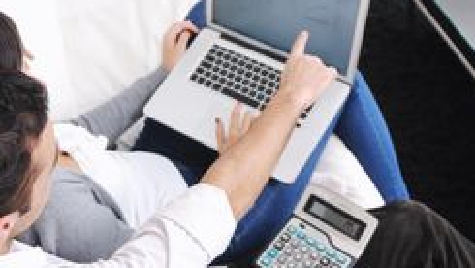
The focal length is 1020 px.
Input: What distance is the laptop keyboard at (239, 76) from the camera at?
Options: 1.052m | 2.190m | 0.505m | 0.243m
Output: 2.190m
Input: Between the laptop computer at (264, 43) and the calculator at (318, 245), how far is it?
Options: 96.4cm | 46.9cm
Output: 46.9cm
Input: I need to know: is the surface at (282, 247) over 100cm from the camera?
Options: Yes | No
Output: Yes
